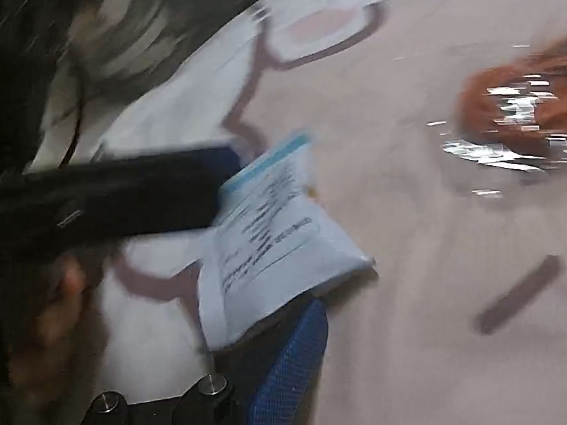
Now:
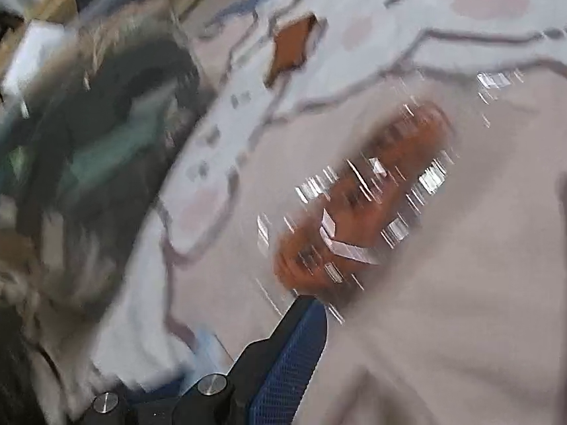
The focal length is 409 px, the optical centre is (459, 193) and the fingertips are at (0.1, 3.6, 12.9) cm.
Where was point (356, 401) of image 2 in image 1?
[544, 288]
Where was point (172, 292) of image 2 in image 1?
[252, 95]
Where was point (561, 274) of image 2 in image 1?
out of view
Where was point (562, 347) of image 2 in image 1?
out of view
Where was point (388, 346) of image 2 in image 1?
out of view
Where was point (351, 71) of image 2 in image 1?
out of view
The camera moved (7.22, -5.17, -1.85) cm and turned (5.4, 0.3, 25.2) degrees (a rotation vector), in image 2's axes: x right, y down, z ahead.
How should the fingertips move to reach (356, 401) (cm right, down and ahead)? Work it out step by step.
In image 1: (544, 288)
Lens distortion: noticeable, but triangulation still works here
Without the rotation = (544, 288) rotated by (-5.4, -0.3, -25.2) degrees = (585, 282)
Shift in x = 585 − 356 = 229 px
Pixels from centre = 585 − 459 = 126 px
Depth = (focal length × move right − pixels from centre × move ahead) ÷ shift = (409 × 7.22 − 126 × (-1.85)) ÷ 229 = (2952.98 − (-233.1)) ÷ 229 = 3186.08 ÷ 229 = 13.9 cm
Right of the camera ≈ -3.9 cm
Down from the camera ≈ 8.0 cm
From the fingertips = (right, down, depth) − fingertips = (-3.9, 8.0, 13.9) − (0.1, 3.6, 12.9) = (-4.0, 4.4, 1.0) cm
Between the fingers? no
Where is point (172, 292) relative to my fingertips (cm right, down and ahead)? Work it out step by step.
In image 1: (252, 95)
Lens distortion: too large to triangulate
Depth by eye ≈ 23.2 cm
Right of the camera ≈ -20.3 cm
Down from the camera ≈ 7.0 cm
From the fingertips = (right, down, depth) − fingertips = (-20.3, 7.0, 23.2) − (0.1, 3.6, 12.9) = (-20.4, 3.4, 10.3) cm
Between the fingers? no
